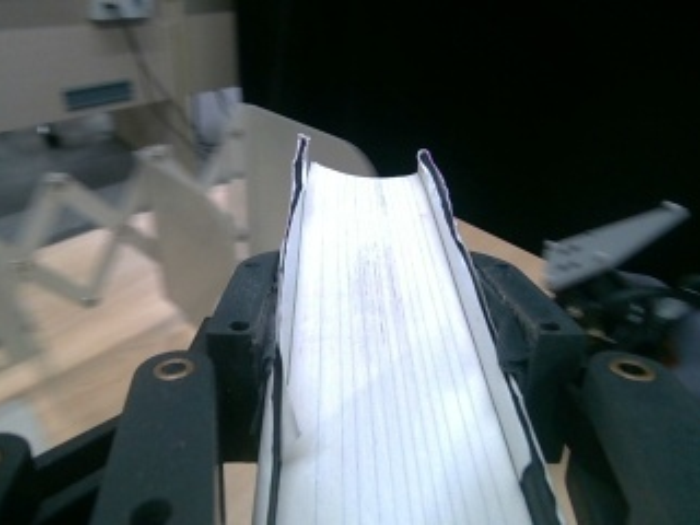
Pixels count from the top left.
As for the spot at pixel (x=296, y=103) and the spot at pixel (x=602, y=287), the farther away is the spot at pixel (x=296, y=103).
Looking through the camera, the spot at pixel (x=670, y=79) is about 852 millimeters away.
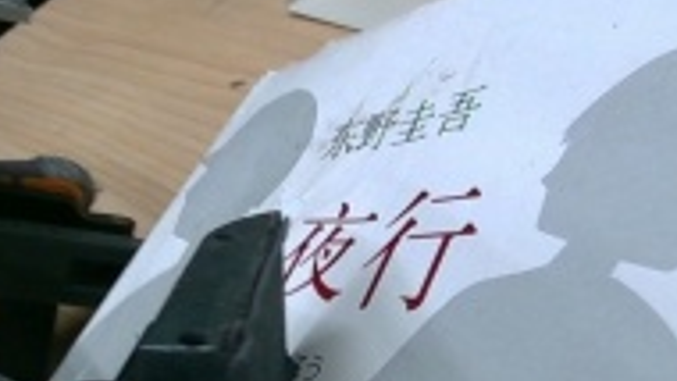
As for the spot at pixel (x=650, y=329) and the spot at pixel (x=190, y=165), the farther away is the spot at pixel (x=190, y=165).
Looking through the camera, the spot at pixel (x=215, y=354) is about 74 millimeters away.
